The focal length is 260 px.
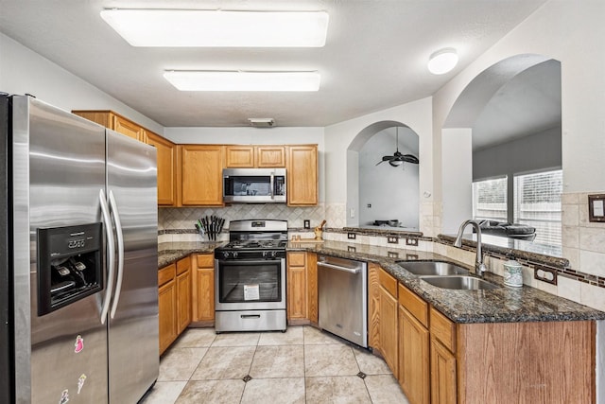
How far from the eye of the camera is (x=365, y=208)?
22.9ft

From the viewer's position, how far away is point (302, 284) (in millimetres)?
2906

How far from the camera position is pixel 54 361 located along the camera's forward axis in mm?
1149

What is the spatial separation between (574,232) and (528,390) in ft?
2.51

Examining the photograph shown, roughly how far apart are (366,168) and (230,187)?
180 inches

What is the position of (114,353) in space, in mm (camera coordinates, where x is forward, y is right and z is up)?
(1510, -1074, -866)

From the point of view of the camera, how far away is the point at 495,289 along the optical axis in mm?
1536

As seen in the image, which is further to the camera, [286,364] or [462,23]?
[286,364]

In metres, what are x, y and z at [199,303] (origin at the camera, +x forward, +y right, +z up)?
(2.86, -1.11, -1.10)

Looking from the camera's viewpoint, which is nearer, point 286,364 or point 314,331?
point 286,364

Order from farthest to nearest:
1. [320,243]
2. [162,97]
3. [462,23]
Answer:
[320,243]
[162,97]
[462,23]

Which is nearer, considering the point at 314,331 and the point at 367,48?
the point at 367,48

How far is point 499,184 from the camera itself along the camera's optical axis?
5.16 meters

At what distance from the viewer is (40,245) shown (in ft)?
3.53

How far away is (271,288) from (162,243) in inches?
63.7

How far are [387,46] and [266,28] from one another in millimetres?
832

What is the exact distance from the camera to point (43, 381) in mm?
1104

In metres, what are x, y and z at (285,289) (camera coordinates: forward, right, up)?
(2.87, -0.18, -0.96)

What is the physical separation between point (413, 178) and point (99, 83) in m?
6.78

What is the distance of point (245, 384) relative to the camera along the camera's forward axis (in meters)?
2.01

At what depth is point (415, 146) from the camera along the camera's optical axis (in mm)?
6797

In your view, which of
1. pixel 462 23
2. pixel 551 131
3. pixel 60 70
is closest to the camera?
pixel 462 23

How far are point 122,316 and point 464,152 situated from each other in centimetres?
293
